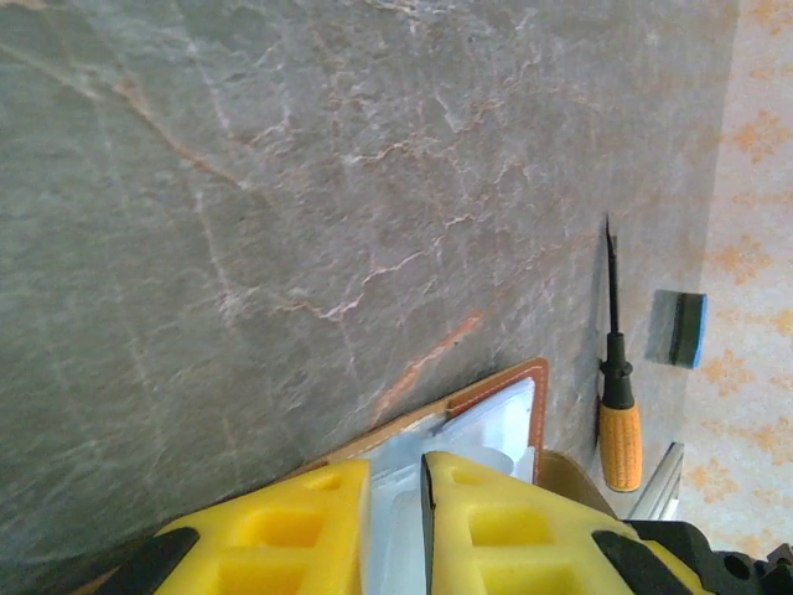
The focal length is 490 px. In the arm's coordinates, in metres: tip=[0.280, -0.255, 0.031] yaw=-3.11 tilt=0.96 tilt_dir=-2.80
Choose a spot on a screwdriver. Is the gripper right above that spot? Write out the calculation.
Screwdriver: at (621, 424)
Going straight down, the gripper lands at: (323, 449)
Offset right in the image ≈ 0.204 m
Offset up in the image ≈ -0.070 m, ignoring height (the point only appears above the landing spot because of the viewpoint)
Image right, in the arm's axes = (cos(yaw), sin(yaw)) = (cos(-3.11), sin(-3.11)) = (-1.000, -0.032)
Image up, in the arm's axes = (-sin(yaw), cos(yaw)) = (0.032, -1.000)
Move = offset right × image right + offset up × image up = 0.204 × (-1.000, -0.032) + (-0.070) × (0.032, -1.000) = (-0.206, 0.063) m
Goal = tip + move = (0.280, -0.255) + (-0.206, 0.063) = (0.074, -0.192) m
Length of the move = √((-0.206)² + 0.063²) = 0.215 m
Lined up (within 0.02 m)? 0.215 ≥ 0.02, so no
